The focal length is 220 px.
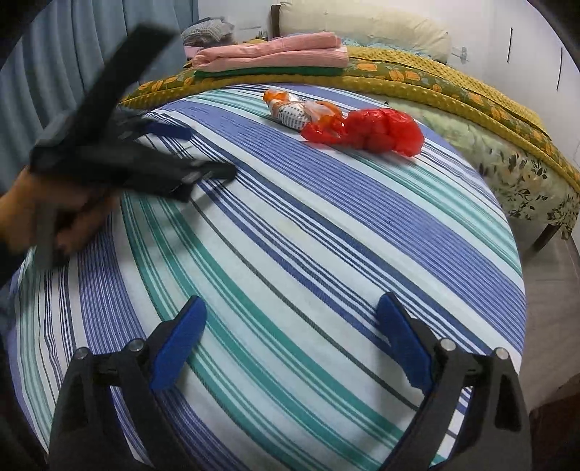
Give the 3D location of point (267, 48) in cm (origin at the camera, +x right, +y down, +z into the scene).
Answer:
(-4.5, -39.4, 33.1)

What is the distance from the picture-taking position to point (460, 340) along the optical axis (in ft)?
0.310

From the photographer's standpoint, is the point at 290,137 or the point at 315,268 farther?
the point at 290,137

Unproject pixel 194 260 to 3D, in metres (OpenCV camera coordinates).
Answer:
(-0.062, 0.014, 0.135)

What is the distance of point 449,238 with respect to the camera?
5.51 inches

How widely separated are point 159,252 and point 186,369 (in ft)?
0.276

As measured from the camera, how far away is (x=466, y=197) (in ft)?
0.554

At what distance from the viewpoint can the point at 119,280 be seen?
0.125 meters

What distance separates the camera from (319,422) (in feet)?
0.257

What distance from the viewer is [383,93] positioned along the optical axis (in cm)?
38.8

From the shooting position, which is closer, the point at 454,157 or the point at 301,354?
the point at 301,354

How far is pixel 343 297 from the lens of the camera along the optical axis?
0.118 meters

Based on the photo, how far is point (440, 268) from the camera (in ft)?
0.411

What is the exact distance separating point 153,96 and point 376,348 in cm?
65.4

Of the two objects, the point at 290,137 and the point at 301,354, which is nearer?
the point at 301,354

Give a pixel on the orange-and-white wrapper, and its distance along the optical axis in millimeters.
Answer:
[301,109], 220 millimeters

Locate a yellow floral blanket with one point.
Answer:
(453,87)

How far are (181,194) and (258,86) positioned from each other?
0.384 meters

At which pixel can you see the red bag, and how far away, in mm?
[377,132], 183 mm

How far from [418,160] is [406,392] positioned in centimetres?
21.9
